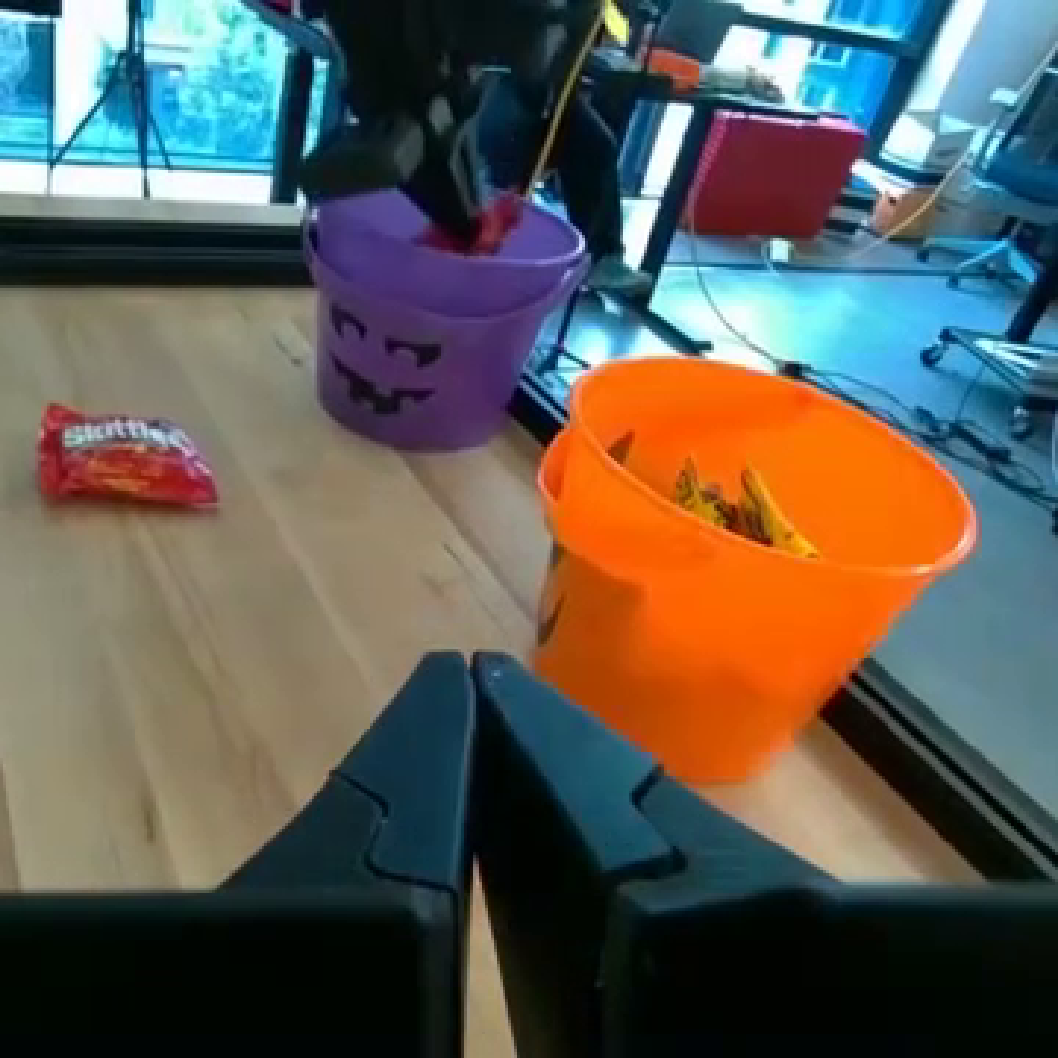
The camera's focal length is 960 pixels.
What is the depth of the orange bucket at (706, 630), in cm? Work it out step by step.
Actual size: about 12.6 cm
Edge pixels: (560, 436), (860, 658)
Size in pixels = sqrt((860 - 560)^2 + (658 - 436)^2) = 373 px
Depth = focal length * actual size / size in pixels = 960 * 12.6 / 373 = 32.4 cm
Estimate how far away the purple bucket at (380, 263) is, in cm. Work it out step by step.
Actual size: about 12.3 cm
Edge pixels: (324, 244), (570, 267)
Size in pixels = sqrt((570 - 324)^2 + (267 - 244)^2) = 247 px
Depth = focal length * actual size / size in pixels = 960 * 12.3 / 247 = 47.8 cm
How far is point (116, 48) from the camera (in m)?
3.388
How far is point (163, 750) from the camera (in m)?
0.326
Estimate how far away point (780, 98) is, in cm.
327.5
